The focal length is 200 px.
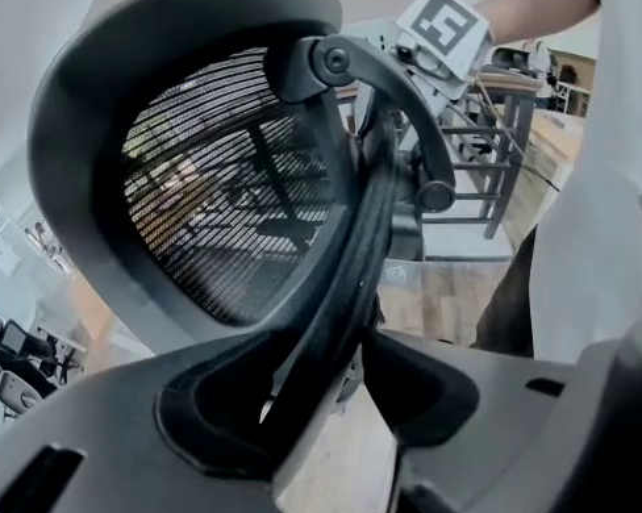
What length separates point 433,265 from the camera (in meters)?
1.16

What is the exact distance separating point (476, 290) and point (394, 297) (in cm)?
50.7

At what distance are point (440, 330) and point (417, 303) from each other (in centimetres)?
19.3

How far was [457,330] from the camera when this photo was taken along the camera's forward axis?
35.53 inches

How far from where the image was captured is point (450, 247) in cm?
115.2

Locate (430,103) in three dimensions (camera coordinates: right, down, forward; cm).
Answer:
(13.4, -18.1, 18.0)

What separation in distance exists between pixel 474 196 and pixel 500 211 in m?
0.18

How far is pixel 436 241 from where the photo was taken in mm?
1190

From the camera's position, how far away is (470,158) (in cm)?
167.1

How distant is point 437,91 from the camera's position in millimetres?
168

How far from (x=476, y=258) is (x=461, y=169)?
58.1 cm

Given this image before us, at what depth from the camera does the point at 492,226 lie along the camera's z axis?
0.98 metres

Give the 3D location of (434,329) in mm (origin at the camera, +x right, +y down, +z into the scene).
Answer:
(595, 392, 942)

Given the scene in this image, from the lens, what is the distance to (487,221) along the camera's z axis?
41.95 inches

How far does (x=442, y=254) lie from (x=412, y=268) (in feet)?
1.17

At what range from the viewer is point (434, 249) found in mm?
1180

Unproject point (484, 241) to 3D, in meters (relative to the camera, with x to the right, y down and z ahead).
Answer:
(1.076, -0.080, 1.089)
